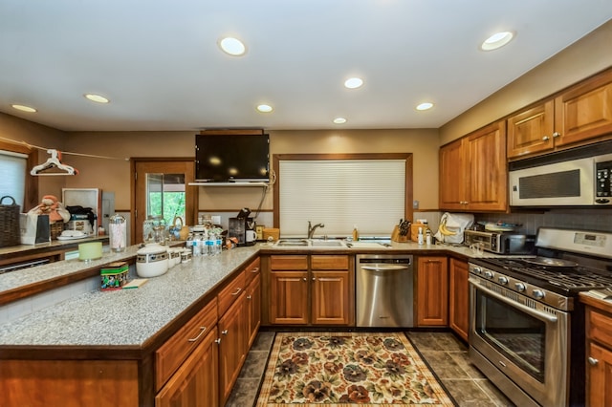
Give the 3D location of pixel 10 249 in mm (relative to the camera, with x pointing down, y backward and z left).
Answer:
(455, -2322, 2893)

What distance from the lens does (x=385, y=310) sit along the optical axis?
2641mm

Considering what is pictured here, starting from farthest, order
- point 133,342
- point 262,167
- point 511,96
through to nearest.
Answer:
point 262,167 > point 511,96 > point 133,342

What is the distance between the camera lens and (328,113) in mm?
2693

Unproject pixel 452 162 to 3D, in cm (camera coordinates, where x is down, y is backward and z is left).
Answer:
(-50, -294, -182)

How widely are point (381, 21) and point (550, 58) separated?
1388 mm

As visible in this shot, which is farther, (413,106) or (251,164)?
(251,164)

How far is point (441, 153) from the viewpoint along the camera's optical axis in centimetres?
320

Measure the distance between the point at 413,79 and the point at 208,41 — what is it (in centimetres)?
159

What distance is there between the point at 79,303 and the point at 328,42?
202 centimetres

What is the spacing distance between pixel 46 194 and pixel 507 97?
211 inches

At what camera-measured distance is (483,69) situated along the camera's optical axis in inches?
72.4

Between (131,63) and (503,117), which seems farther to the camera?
(503,117)

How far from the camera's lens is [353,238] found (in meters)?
3.24

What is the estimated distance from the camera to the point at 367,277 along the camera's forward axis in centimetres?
263

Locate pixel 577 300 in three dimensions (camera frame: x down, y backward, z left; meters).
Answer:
(0.54, -1.33, -1.52)

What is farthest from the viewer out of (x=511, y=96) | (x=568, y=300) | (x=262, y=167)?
(x=262, y=167)

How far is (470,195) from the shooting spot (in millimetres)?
2578

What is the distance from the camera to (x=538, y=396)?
4.84 ft

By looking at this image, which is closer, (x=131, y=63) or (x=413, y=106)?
(x=131, y=63)

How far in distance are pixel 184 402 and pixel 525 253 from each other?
2.78 m

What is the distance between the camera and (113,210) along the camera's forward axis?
3334 mm

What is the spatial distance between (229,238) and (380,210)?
203 centimetres
